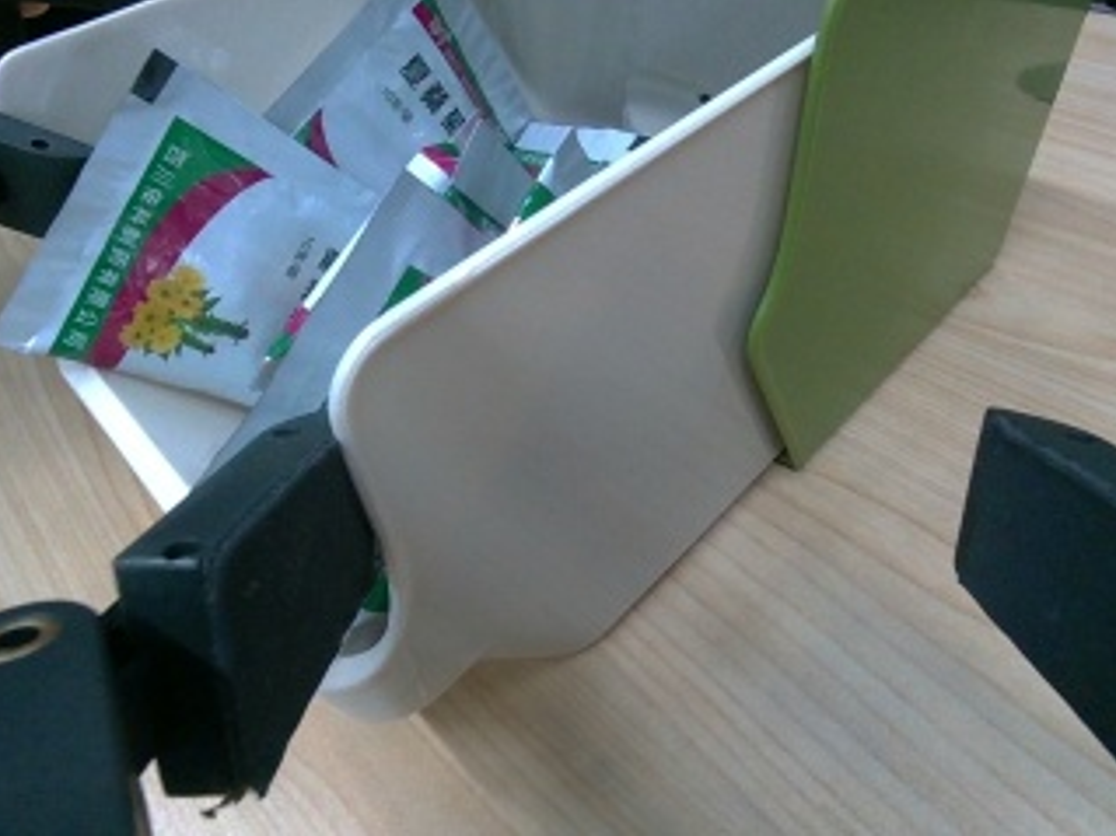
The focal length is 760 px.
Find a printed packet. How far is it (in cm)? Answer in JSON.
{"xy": [208, 225], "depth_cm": 16.9}
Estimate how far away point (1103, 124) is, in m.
0.312
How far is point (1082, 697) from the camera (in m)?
0.077
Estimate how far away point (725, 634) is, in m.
0.175
